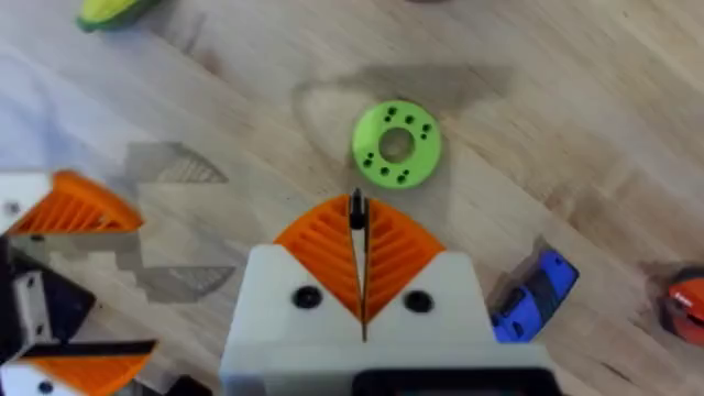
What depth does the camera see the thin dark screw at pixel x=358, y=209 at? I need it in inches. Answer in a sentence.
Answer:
The camera is separated from the thin dark screw at pixel x=358, y=209 by 7.1 inches.
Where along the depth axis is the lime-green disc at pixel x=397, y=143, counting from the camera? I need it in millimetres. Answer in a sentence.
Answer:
The distance from the camera to the lime-green disc at pixel x=397, y=143 is 418 millimetres.
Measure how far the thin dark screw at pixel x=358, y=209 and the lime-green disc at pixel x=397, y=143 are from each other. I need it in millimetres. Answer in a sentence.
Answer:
The distance of the thin dark screw at pixel x=358, y=209 from the lime-green disc at pixel x=397, y=143 is about 247 millimetres.
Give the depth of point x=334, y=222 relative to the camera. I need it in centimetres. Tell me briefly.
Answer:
Along the camera's viewing axis, point x=334, y=222 is 17.5 centimetres out.
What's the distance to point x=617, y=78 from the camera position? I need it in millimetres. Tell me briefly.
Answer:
The camera is separated from point x=617, y=78 by 408 millimetres.
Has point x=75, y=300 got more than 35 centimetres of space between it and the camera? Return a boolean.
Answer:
True
